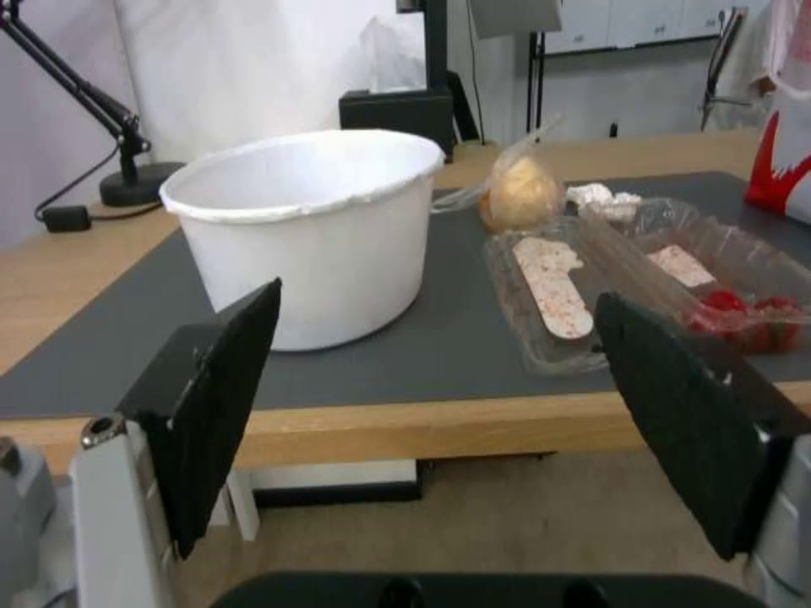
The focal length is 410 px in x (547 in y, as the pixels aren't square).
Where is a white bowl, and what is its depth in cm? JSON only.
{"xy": [313, 229], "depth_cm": 26.1}
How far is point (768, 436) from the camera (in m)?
0.071
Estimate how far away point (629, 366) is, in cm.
10.7
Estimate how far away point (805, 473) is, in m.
0.067
